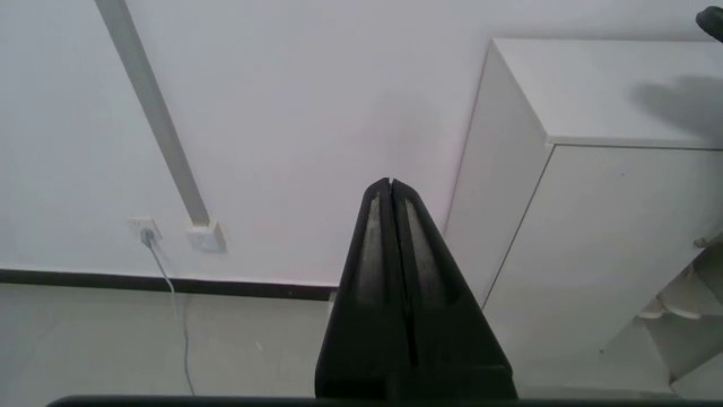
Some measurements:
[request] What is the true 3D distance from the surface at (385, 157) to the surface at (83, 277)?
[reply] Best guess: 97.5 cm.
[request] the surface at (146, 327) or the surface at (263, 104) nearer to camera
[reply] I'd say the surface at (263, 104).
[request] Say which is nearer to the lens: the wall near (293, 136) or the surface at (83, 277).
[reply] It's the wall near (293, 136).
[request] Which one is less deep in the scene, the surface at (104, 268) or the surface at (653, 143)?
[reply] Closer: the surface at (653, 143)
